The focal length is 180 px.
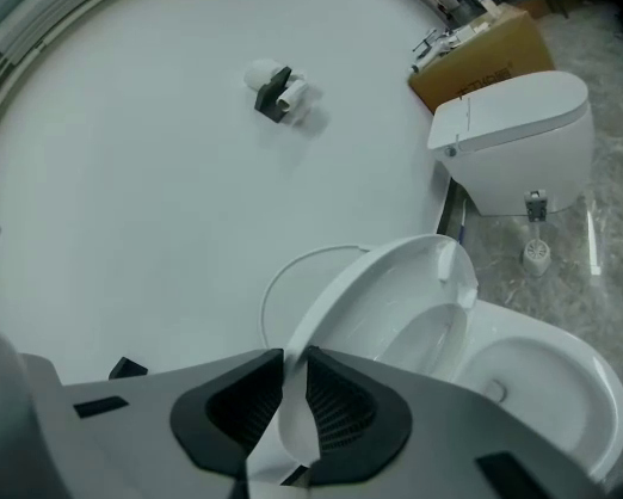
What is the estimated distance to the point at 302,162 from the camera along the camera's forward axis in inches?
22.47

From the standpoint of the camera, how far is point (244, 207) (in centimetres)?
50.5

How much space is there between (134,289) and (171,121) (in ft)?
1.73

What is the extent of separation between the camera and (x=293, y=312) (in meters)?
0.58

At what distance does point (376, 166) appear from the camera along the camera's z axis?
0.70 metres

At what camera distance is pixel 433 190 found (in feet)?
2.85

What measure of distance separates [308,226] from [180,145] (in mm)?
473

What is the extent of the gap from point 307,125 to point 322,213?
31.8 centimetres

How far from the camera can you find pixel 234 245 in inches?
19.64

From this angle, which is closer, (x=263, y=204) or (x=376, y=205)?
(x=263, y=204)

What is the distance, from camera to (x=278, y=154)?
0.54 meters

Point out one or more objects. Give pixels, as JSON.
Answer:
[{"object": "seat", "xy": [390, 306]}, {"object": "bowl", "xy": [553, 389]}]

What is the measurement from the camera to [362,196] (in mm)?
670

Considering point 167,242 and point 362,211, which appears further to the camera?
point 362,211

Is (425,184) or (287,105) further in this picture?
(425,184)

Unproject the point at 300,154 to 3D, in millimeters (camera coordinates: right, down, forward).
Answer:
(-34, -317, 566)

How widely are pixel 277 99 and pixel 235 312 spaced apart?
26.58 inches

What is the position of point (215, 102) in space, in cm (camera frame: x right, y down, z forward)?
(-29.7, -48.2, 44.6)
